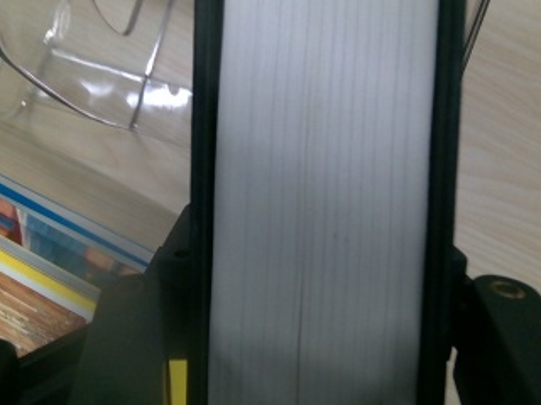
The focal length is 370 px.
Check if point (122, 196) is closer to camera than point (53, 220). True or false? false
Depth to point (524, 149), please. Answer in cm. about 26.8 cm
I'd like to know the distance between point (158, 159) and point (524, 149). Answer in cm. about 26.6 cm
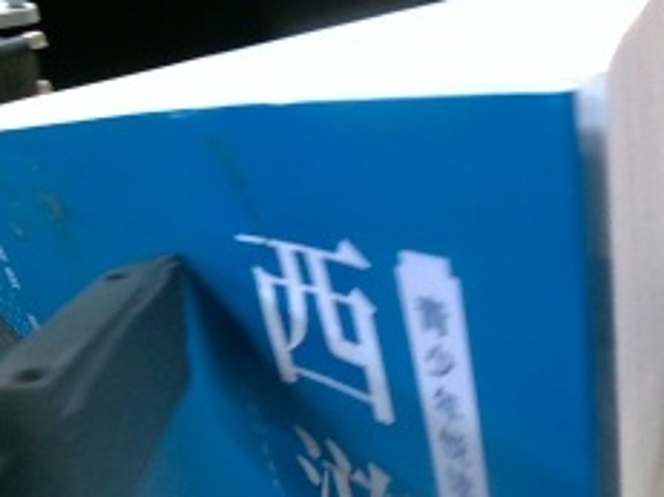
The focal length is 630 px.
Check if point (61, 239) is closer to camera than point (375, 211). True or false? false
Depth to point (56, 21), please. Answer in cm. about 120.6 cm
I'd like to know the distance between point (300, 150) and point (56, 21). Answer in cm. about 131.6 cm
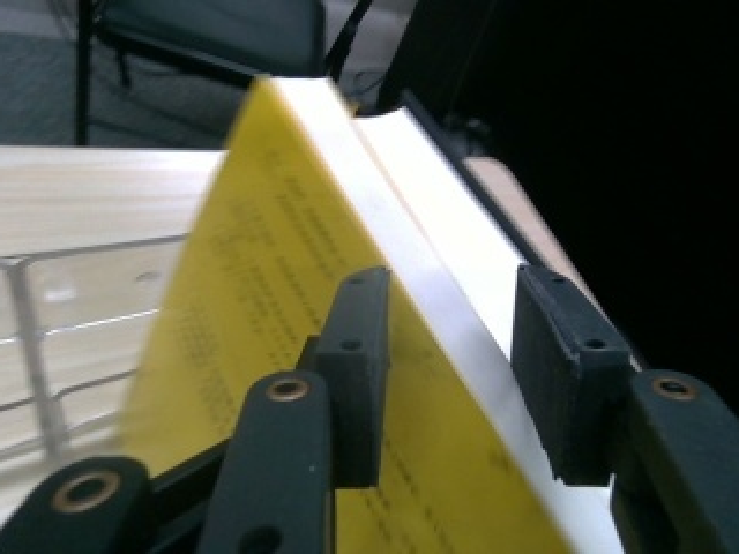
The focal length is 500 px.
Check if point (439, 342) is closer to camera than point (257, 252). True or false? true
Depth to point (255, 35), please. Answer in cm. about 93.3 cm
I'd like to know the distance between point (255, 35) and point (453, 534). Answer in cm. about 99.3 cm
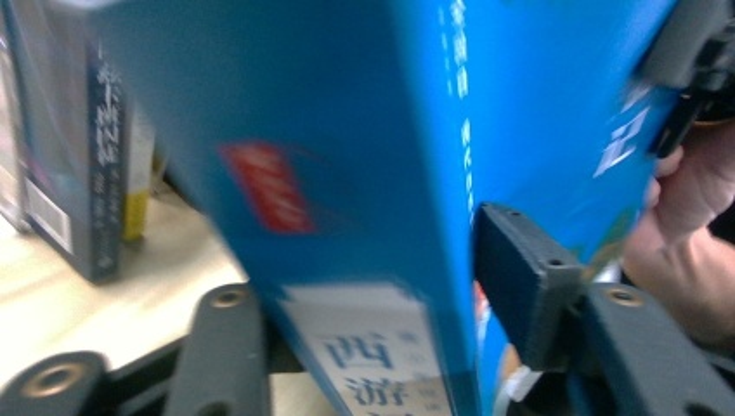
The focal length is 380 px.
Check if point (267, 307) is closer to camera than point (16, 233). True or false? true
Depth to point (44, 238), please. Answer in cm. about 21.1 cm
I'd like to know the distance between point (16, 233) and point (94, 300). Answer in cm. about 6.2 cm
